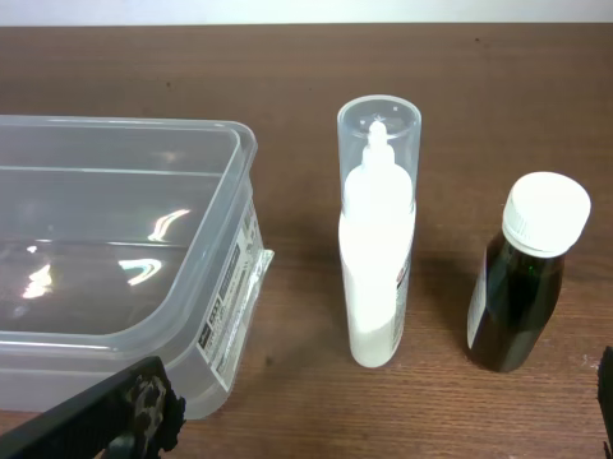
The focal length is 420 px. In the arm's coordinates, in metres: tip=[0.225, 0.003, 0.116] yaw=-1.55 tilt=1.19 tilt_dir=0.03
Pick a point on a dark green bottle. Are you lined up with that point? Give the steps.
Dark green bottle: pixel (547, 208)
Where the gripper would land if it went straight down: below the image
Error right in the image ~ 0.067 m
Error up in the image ~ 0.073 m
Image right, in the arm's axes = (cos(yaw), sin(yaw)) = (cos(-1.55), sin(-1.55)) = (0.021, -1.000)
Image up, in the arm's axes = (-sin(yaw), cos(yaw)) = (1.000, 0.021)
Move = error right * image right + error up * image up = 0.067 * (0.021, -1.000) + 0.073 * (1.000, 0.021) = (0.074, -0.065) m
New position = tip + move = (0.225, 0.003) + (0.074, -0.065) = (0.299, -0.062) m
Distance to move = sqrt(0.074**2 + (-0.065)**2) = 0.098 m
Lined up (within 0.02 m)? 0.098 >= 0.02, so no
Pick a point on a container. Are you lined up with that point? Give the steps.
Container: pixel (377, 119)
Where the gripper would land if it went straight down: below the image
Error right in the image ~ 0.003 m
Error up in the image ~ 0.091 m
Image right, in the arm's axes = (cos(yaw), sin(yaw)) = (cos(-1.55), sin(-1.55)) = (0.021, -1.000)
Image up, in the arm's axes = (-sin(yaw), cos(yaw)) = (1.000, 0.021)
Move = error right * image right + error up * image up = 0.003 * (0.021, -1.000) + 0.091 * (1.000, 0.021) = (0.091, -0.001) m
New position = tip + move = (0.225, 0.003) + (0.091, -0.001) = (0.316, 0.002) m
Distance to move = sqrt(0.091**2 + (-0.001)**2) = 0.091 m
Lined up (within 0.02 m)? 0.091 >= 0.02, so no
